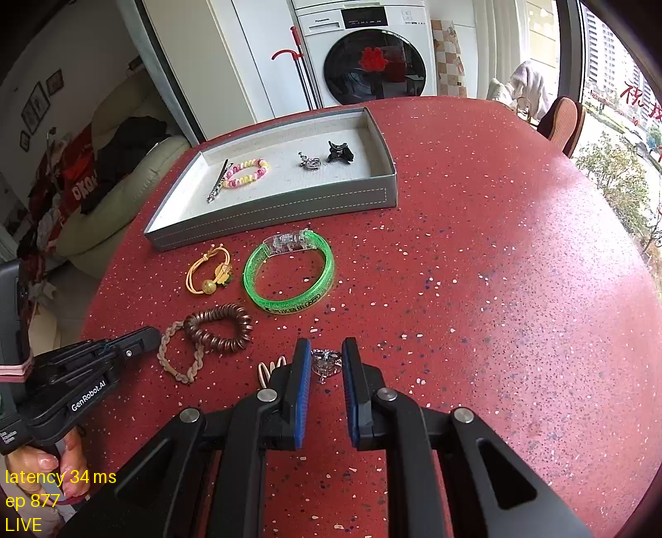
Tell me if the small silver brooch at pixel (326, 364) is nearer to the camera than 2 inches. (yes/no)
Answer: no
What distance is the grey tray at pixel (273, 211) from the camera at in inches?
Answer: Close to 9.1 inches.
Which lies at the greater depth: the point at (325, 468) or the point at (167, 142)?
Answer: The point at (167, 142), by depth.
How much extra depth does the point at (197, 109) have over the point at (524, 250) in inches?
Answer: 25.3 inches behind.
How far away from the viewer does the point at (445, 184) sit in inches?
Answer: The point at (445, 184) sits about 9.1 inches away.
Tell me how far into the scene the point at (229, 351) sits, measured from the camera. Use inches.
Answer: The camera is 7.1 inches from the point at (229, 351).
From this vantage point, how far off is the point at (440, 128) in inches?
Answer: Estimated at 12.1 inches.
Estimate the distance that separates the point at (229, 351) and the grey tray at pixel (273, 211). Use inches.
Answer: Best guess: 5.2 inches.
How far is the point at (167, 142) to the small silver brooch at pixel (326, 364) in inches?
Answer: Best guess: 48.9 inches.
